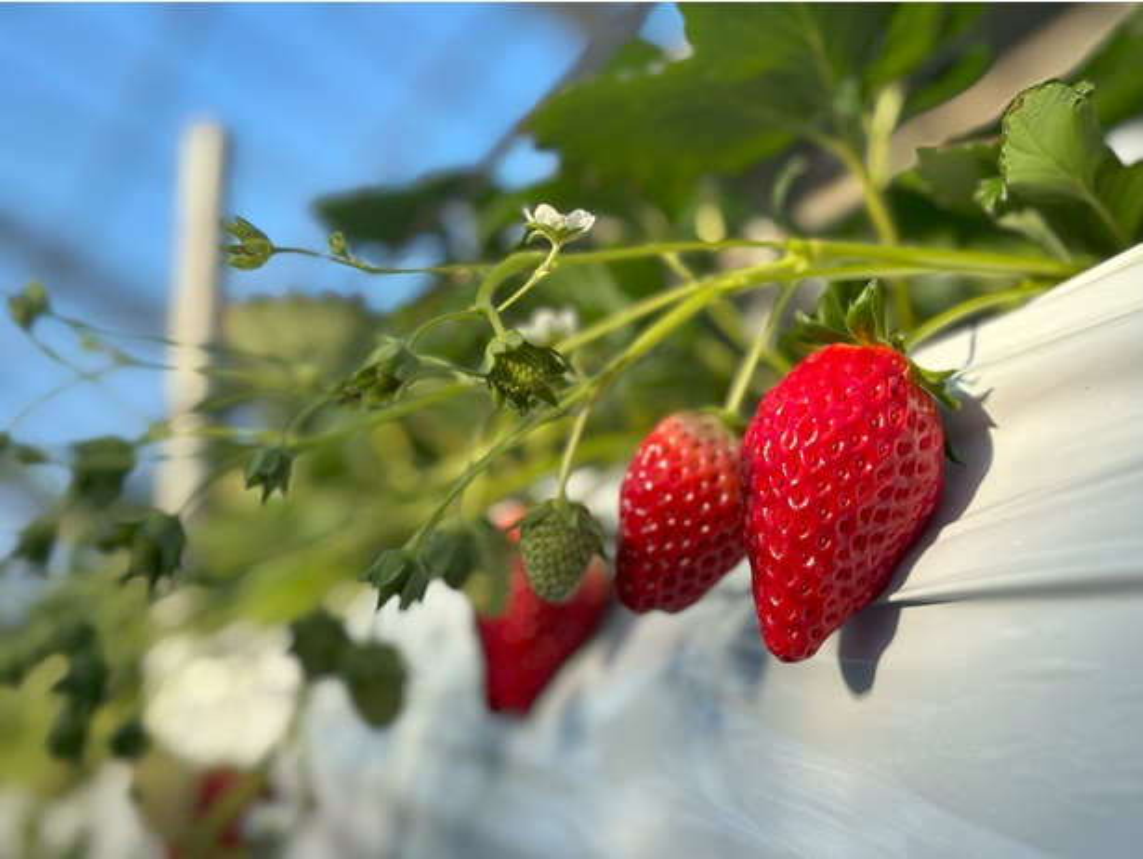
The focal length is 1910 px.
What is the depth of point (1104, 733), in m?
0.264
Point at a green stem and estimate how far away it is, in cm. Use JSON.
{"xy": [376, 419], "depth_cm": 33.9}
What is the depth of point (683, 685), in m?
0.370
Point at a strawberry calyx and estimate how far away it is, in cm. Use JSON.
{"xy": [863, 333], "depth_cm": 29.9}
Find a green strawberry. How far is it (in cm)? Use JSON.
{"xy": [558, 547], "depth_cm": 30.8}
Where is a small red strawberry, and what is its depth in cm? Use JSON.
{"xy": [837, 476], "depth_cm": 28.7}
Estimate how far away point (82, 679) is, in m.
0.384
